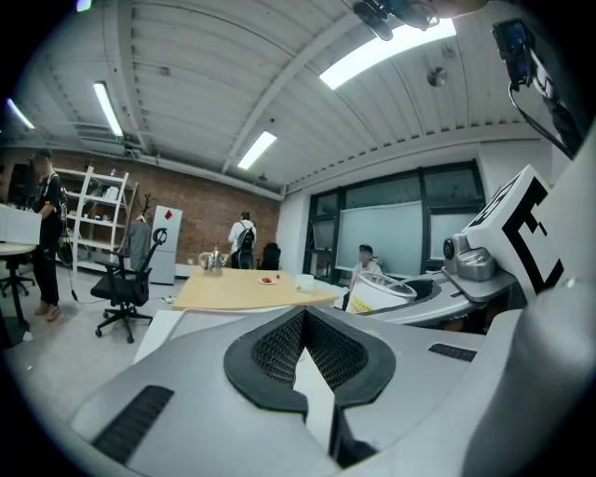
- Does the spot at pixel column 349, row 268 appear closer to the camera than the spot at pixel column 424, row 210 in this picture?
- No
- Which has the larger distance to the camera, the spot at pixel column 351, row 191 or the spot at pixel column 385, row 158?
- The spot at pixel column 351, row 191
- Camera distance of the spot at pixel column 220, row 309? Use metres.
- 0.54 meters
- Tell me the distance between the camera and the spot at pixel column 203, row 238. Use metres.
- 3.01 meters
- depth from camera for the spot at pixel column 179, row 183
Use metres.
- 2.57 meters
